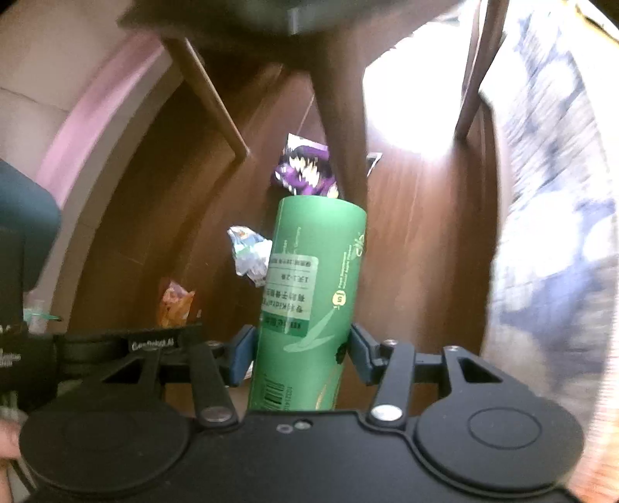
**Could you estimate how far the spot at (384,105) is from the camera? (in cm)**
60.0 centimeters

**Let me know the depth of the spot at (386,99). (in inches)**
23.8 inches

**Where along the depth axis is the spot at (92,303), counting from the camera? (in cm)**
63.1 centimeters

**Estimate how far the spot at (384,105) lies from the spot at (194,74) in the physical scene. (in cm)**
43.9 centimeters

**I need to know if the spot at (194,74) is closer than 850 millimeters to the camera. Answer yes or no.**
yes

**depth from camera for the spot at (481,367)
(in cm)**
7.4 centimeters

